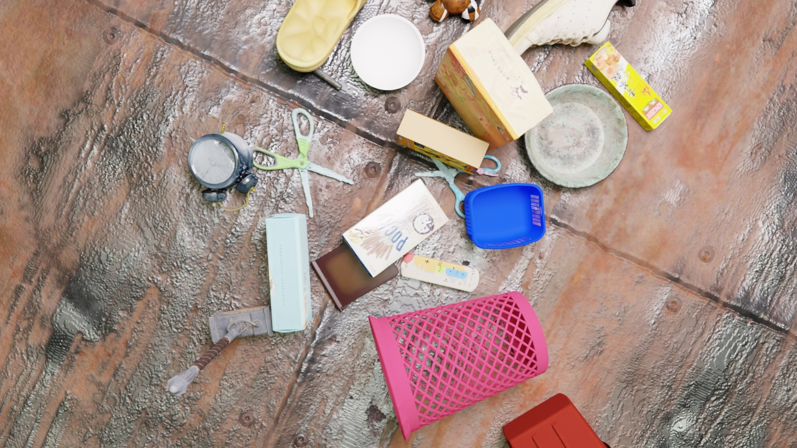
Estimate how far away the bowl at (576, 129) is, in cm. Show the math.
Edge pixels: (575, 83), (575, 188)
True span parallel to the image plane: about 16.1 cm
Apparent span = 188 - 83 = 105 px
Focal length: about 570 px
Distance from the camera = focal length * true span / apparent span = 570 * 16.1 / 105 = 87.4 cm
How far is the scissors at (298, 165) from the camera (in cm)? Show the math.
Edge pixels: (293, 109), (353, 184)
True span parallel to the image plane: about 15.0 cm
Apparent span = sqrt((353 - 293)^2 + (184 - 109)^2) = 96 px
Distance from the camera = focal length * true span / apparent span = 570 * 15.0 / 96 = 89.1 cm
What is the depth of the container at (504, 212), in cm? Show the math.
Edge pixels: (464, 217), (545, 217)
True span parallel to the image plane: about 12.2 cm
Apparent span = 545 - 464 = 81 px
Distance from the camera = focal length * true span / apparent span = 570 * 12.2 / 81 = 85.9 cm
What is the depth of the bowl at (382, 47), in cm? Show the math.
Edge pixels: (387, 14), (387, 90)
True span parallel to the image plane: about 11.6 cm
Apparent span = 90 - 14 = 76 px
Distance from the camera = focal length * true span / apparent span = 570 * 11.6 / 76 = 87.0 cm
